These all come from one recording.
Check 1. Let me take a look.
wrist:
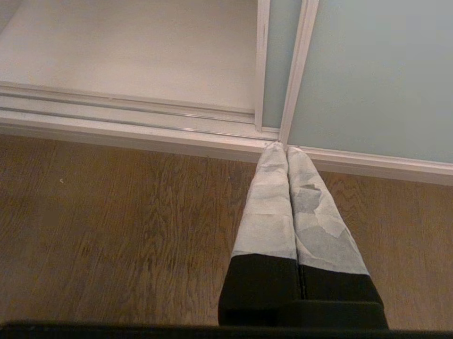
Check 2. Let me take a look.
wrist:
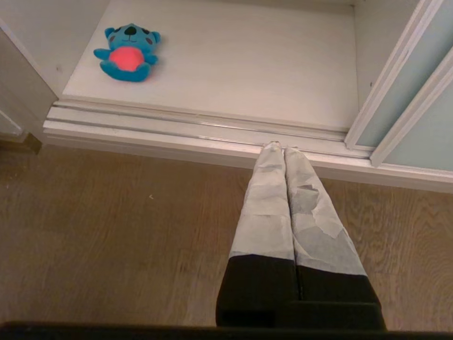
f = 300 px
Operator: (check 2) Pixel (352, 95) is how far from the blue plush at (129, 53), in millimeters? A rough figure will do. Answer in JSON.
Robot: {"value_mm": 563}
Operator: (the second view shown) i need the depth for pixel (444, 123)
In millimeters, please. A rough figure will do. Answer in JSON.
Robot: {"value_mm": 513}
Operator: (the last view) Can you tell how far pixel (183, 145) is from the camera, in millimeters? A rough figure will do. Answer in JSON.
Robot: {"value_mm": 731}
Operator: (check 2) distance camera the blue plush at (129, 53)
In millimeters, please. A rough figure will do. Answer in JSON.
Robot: {"value_mm": 746}
